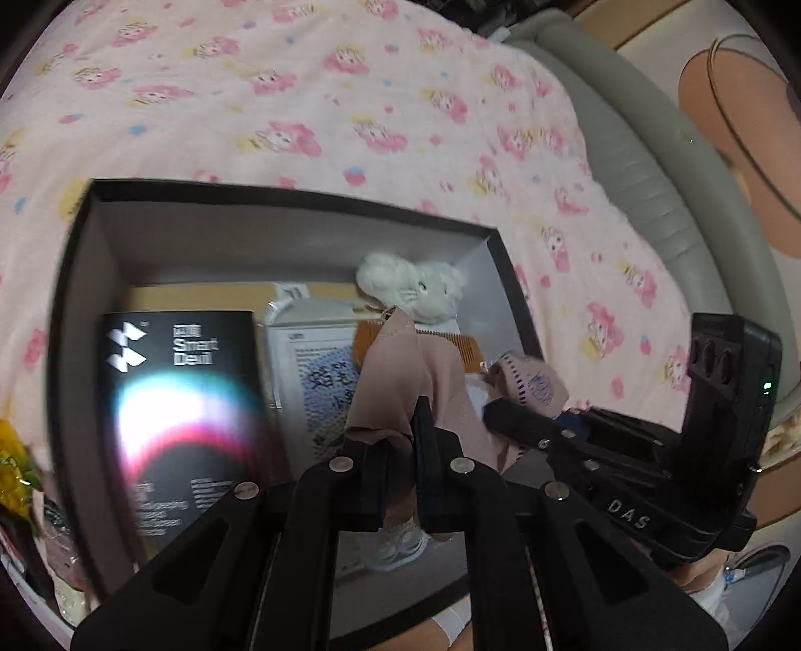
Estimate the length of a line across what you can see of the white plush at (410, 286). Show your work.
True size ≈ 9.1 cm
Endpoints: (356, 272), (460, 300)
Size in the image = √((460 − 356)² + (300 − 272)²) = 108 px
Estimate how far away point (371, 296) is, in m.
0.24
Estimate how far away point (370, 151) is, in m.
0.36
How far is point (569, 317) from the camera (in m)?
0.39
